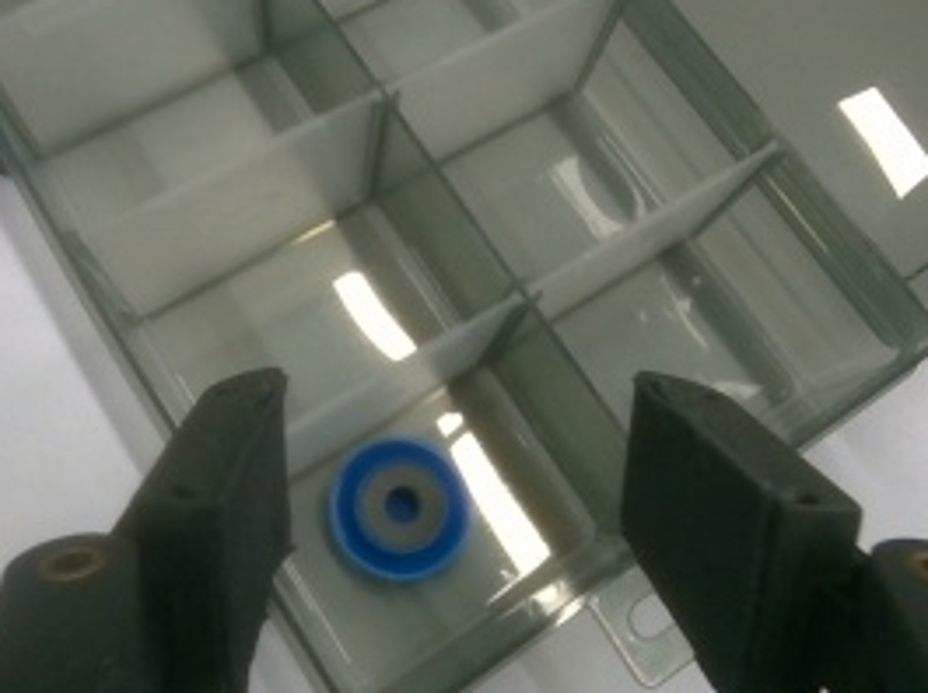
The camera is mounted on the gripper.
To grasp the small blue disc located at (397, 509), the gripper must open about 28 millimeters.
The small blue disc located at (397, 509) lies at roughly 160 millimeters from the camera.
